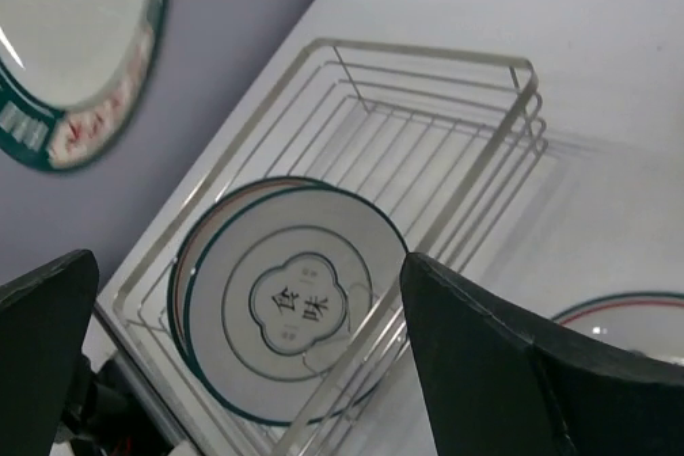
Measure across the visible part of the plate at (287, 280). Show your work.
Actual size ~ 18.7 cm
Edges: (208, 390), (350, 193)
Size in pixels = sqrt((350 - 208)**2 + (390 - 193)**2) = 243 px
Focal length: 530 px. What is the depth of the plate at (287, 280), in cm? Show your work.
Distance = focal length * actual size / size in pixels = 530 * 18.7 / 243 = 40.8 cm
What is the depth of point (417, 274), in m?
0.133
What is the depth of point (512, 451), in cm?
8.2
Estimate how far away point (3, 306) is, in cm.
10.0
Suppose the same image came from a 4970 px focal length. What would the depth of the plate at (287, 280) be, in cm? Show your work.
Distance = focal length * actual size / size in pixels = 4970 * 18.7 / 243 = 382.5 cm
